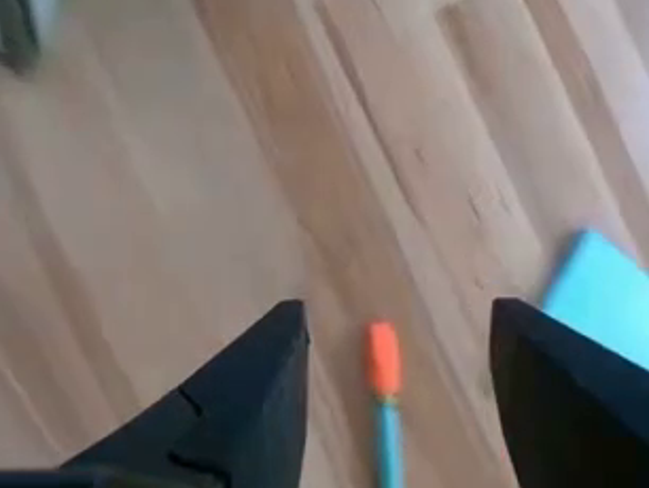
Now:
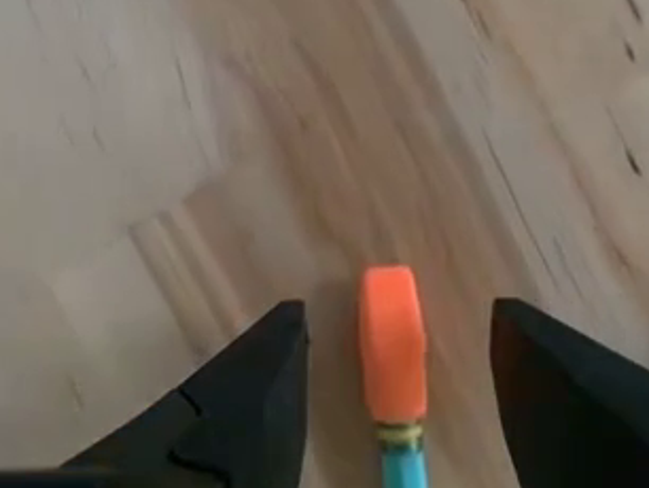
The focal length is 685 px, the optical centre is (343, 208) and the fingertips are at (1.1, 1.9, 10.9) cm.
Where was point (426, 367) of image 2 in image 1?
[393, 368]
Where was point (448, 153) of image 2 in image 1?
[400, 271]
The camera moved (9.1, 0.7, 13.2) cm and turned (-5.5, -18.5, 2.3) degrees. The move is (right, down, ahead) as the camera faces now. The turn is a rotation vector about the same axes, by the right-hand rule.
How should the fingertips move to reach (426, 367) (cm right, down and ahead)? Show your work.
Same point in image 1: (393, 368)
Lens distortion: small
With the camera's turn undone = (393, 368) rotated by (5.5, 18.5, -2.3) degrees = (632, 303)
Parallax in x = 632 - 426 = 206 px
Pixels from centre = 632 - 343 = 289 px
Depth = (focal length × move right - pixels from centre × move ahead) / parallax = (685 × 9.1 - 289 × 13.2) / 206 = (6233.5 - 3814.8) / 206 = 2418.7 / 206 = 11.7 cm
Right of the camera = (x - centre x) × depth / focal length = (426 - 343) × 11.7 / 685 = 1.4 cm
Down from the camera = (y - centre y) × depth / focal length = (367 - 208) × 11.7 / 685 = 2.7 cm
From the fingertips = (right, down, depth) - fingertips = (1.4, 2.7, 11.7) - (1.1, 1.9, 10.9) = (0.3, 0.8, 0.8) cm
Would the fingertips close on that exact spot? maybe
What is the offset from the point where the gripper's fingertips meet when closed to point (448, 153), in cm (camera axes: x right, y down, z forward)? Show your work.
Same point in image 1: (400, 271)
Lens distortion: small
With the camera's turn undone = (400, 271) rotated by (5.5, 18.5, -2.3) degrees = (638, 200)
Parallax in x = 638 - 448 = 190 px
Pixels from centre = 638 - 343 = 295 px
Depth = (focal length × move right - pixels from centre × move ahead) / parallax = (685 × 9.1 - 295 × 13.2) / 190 = (6233.5 - 3894) / 190 = 2339.5 / 190 = 12.3 cm
Right of the camera = (x - centre x) × depth / focal length = (448 - 343) × 12.3 / 685 = 1.9 cm
Down from the camera = (y - centre y) × depth / focal length = (153 - 208) × 12.3 / 685 = -1.0 cm
From the fingertips = (right, down, depth) - fingertips = (1.9, -1.0, 12.3) - (1.1, 1.9, 10.9) = (0.8, -2.9, 1.4) cm
Would the fingertips close on that exact spot? no
